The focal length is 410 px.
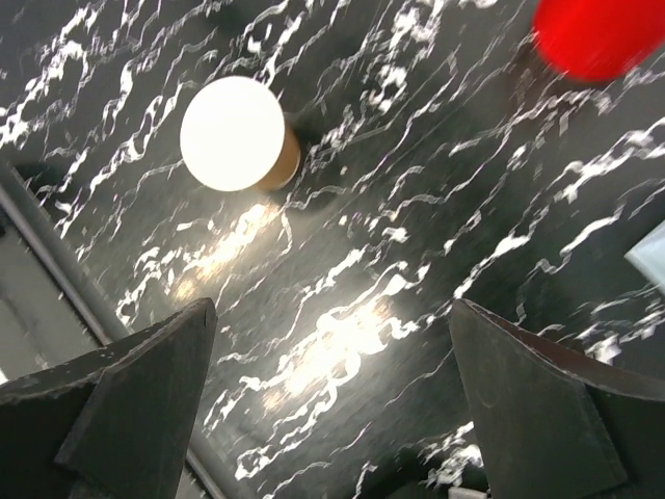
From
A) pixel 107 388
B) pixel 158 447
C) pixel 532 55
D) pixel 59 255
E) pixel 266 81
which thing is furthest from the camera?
pixel 59 255

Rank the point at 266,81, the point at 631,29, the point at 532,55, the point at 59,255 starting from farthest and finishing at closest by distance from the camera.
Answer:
the point at 59,255 → the point at 266,81 → the point at 532,55 → the point at 631,29

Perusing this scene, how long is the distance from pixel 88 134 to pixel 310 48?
0.880ft

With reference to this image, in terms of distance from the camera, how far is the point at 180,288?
43.3cm

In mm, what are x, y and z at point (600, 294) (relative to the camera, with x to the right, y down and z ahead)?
(232, 36, 355)

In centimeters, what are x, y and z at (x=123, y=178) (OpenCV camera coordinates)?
(-23.6, -8.4, 44.7)

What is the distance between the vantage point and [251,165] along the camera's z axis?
12.59 inches

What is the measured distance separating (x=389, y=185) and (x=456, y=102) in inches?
3.90

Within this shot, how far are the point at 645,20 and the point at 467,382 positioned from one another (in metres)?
0.30

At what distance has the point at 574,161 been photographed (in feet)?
1.18

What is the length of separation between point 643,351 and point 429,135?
10.52 inches

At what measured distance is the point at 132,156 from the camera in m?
0.45

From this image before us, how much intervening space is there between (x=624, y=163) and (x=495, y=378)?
1.115 ft

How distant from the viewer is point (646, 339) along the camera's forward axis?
347mm

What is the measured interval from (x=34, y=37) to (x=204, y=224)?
31.0 cm

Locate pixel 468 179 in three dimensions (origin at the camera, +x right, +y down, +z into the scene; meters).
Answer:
(0.122, -0.069, 0.377)

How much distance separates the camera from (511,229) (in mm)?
369

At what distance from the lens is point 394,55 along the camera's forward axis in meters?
0.39

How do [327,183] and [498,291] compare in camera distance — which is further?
[327,183]

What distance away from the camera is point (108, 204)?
17.76 inches

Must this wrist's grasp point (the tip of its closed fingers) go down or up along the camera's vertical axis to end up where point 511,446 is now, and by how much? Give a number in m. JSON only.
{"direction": "down", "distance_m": 0.028}

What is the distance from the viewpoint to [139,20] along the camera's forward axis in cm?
44.4

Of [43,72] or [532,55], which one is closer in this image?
[532,55]

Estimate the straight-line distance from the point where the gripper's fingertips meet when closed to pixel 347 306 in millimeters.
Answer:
251

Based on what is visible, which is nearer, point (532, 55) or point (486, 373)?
point (486, 373)

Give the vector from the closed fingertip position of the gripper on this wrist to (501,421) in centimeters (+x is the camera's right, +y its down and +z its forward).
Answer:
(4.5, 2.4, -4.4)

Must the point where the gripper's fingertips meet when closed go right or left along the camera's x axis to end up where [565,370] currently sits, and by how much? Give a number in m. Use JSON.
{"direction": "right", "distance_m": 0.049}
